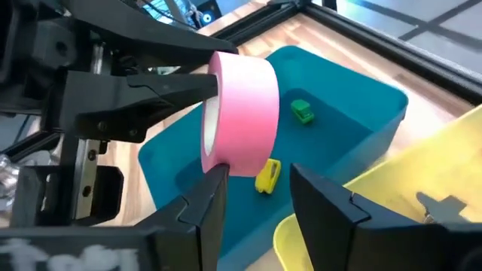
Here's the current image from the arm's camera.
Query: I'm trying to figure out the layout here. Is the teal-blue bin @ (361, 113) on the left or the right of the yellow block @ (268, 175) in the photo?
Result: Right.
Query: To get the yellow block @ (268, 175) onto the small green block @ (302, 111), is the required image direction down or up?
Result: Up.
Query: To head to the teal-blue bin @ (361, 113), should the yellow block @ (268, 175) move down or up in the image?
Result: Up.
